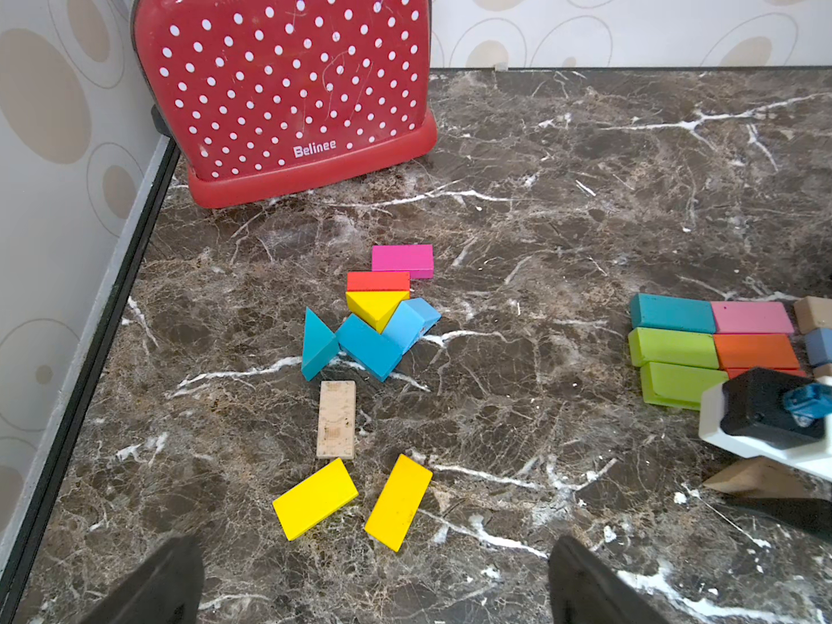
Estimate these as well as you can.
Compute the depth of the pink brick at pixel (x=392, y=257) in camera coordinates. Tell me briefly. The z-distance from the camera to the pink brick at pixel (x=392, y=257) is 14.8 inches.
In the real world, how long is the yellow brick at pixel (x=323, y=492)? Tell me briefly. The object referred to as the yellow brick at pixel (x=323, y=492) is roughly 2.4 inches long.
